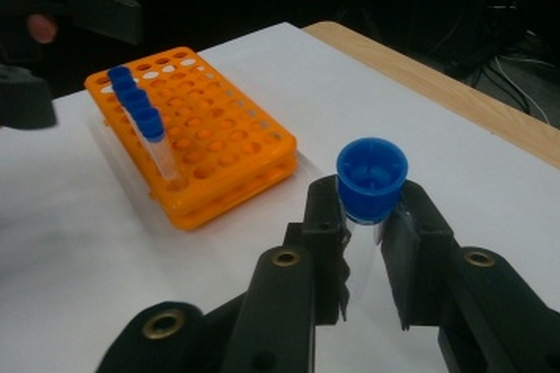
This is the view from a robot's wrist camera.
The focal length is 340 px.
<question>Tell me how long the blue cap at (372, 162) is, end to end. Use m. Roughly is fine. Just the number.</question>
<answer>0.02</answer>
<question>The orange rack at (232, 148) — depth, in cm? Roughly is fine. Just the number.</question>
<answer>30</answer>
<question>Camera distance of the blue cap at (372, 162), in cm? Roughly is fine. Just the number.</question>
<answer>8</answer>
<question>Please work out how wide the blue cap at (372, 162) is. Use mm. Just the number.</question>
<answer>15</answer>
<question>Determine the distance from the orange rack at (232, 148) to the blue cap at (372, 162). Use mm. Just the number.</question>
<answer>236</answer>
